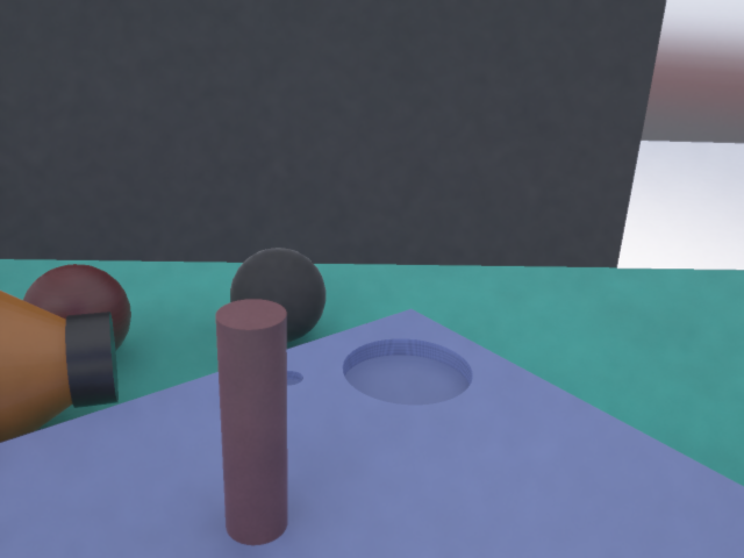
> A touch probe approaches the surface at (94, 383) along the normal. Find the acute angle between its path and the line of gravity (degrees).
~88°.
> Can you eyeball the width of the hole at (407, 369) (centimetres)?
~4 centimetres.
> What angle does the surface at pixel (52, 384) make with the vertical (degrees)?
~4°.
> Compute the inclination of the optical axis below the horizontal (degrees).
~23°.
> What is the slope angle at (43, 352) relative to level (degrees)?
~56°.
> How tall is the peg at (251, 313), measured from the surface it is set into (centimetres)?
~6 centimetres.
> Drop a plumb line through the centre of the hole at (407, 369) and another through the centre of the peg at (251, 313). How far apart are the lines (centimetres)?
~9 centimetres.
